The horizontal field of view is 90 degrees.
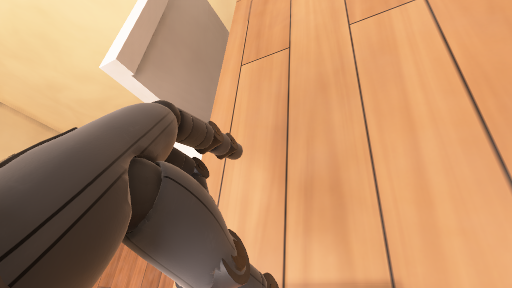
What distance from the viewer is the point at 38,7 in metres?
1.383

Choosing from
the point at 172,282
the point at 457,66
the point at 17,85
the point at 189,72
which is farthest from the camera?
the point at 17,85

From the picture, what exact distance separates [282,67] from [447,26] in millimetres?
178

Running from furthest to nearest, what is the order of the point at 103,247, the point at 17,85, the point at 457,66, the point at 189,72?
the point at 17,85, the point at 189,72, the point at 457,66, the point at 103,247

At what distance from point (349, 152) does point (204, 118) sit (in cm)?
62.3

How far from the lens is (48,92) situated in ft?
6.564

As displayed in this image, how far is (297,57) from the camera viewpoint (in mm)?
339

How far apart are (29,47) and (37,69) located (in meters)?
0.208

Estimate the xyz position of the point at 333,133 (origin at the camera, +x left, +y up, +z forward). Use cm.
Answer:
(-7.7, 1.0, 25.4)

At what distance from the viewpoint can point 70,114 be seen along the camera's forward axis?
7.335ft

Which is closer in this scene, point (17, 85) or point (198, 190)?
point (198, 190)

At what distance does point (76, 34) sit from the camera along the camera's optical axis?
59.53 inches

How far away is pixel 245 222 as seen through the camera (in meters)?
0.252

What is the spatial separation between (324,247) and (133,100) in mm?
2096

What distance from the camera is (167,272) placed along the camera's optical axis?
0.089m

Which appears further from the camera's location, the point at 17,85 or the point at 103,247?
the point at 17,85

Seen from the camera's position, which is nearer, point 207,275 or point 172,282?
point 207,275

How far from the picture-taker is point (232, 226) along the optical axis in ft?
0.842

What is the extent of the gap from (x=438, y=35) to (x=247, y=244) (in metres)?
0.274

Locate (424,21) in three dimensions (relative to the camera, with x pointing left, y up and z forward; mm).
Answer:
(-176, 128, 269)

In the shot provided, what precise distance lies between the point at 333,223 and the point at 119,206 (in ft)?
0.594

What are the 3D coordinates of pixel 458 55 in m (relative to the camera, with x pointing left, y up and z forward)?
(-0.183, 0.080, 0.232)

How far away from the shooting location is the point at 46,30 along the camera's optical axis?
1506 millimetres
